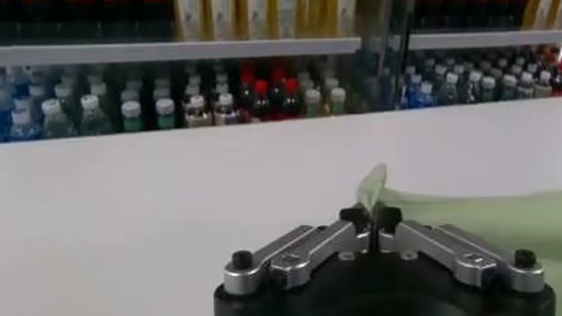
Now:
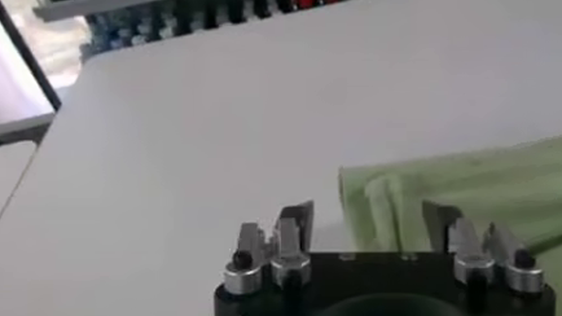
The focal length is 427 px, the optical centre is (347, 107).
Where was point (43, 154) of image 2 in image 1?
out of view
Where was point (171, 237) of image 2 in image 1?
out of view
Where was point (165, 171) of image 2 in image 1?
out of view
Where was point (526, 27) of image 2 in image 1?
[535, 187]
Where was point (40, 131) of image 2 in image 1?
out of view
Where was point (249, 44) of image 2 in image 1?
[197, 162]
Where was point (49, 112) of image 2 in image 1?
out of view
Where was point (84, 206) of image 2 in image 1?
out of view
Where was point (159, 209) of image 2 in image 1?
out of view
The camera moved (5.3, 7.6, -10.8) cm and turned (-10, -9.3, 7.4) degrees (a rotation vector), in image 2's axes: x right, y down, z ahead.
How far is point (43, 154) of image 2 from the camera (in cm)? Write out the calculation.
Same point in image 1: out of view, so can't triangulate
Estimated depth ≈ 42.7 cm
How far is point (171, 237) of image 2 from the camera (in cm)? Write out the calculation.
Same point in image 1: out of view, so can't triangulate
Estimated depth ≈ 32.7 cm
